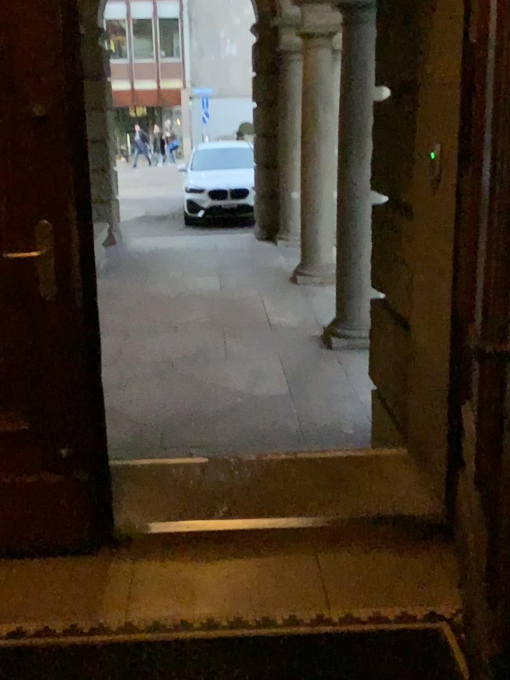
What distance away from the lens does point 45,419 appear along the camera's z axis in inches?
106

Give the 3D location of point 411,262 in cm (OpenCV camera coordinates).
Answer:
(61, -30, 326)

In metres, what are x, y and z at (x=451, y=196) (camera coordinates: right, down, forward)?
(0.55, -0.41, 2.36)

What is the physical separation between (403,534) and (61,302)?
1.38 metres

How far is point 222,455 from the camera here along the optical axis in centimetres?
338

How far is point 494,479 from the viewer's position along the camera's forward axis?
5.95 feet

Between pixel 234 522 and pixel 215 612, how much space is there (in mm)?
494

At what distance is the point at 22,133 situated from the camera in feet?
7.95

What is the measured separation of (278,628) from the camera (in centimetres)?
238

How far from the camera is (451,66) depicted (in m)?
2.63

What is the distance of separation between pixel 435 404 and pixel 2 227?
1663 millimetres

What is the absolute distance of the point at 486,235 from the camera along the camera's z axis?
2082 millimetres

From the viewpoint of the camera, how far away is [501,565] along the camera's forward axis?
1.72m

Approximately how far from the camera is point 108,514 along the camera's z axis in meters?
2.92

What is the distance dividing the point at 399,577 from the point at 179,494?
894mm

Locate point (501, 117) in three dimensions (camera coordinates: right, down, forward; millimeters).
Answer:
(562, -507, 1895)
